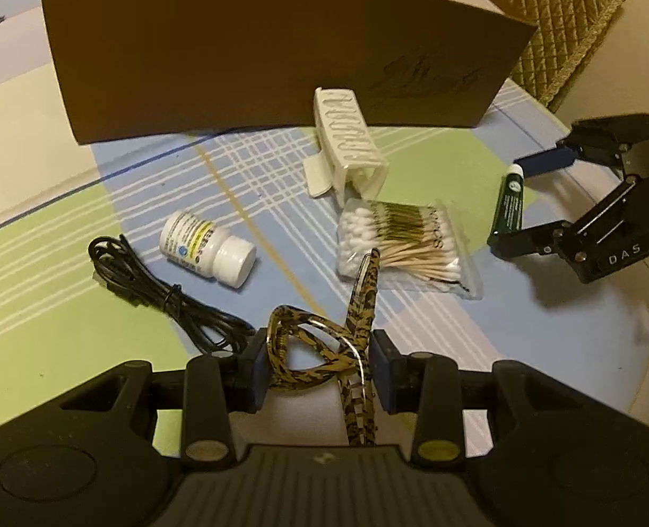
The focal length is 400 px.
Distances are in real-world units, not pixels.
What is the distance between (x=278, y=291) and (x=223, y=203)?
0.067 m

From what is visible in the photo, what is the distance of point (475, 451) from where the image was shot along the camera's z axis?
0.590 ft

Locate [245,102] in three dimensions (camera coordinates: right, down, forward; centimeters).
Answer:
(-5.2, -10.6, 24.3)

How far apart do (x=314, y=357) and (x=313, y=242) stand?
0.075 meters

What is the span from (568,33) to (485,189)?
623mm

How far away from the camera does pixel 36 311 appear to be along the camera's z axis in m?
0.170

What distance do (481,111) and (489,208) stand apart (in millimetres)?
98

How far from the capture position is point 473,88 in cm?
28.1

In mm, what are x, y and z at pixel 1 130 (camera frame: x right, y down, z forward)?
(-251, -99, 217)

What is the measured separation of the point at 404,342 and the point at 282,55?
0.598 ft

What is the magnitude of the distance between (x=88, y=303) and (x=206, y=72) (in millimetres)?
150

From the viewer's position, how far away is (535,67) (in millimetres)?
679

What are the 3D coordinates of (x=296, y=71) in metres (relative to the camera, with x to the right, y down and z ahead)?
(-0.018, -0.122, 0.230)

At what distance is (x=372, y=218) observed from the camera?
21.1 cm

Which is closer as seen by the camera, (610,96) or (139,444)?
(139,444)

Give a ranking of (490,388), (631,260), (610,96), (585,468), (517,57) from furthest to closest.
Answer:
(610,96)
(517,57)
(631,260)
(490,388)
(585,468)

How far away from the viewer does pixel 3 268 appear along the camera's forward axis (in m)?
0.175

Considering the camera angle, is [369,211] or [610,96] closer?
[369,211]

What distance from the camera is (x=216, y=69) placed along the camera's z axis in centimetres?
21.2

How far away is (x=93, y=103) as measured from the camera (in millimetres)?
202

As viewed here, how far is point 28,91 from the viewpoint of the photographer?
9.51 inches

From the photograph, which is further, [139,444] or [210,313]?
[210,313]

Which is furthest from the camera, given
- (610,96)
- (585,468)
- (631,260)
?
(610,96)
